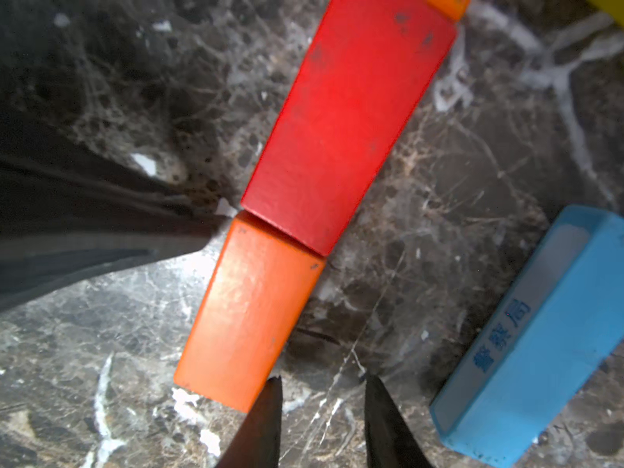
planar gripper move to the light blue block at (555, 336)	2.8in to the right, 1.1in up
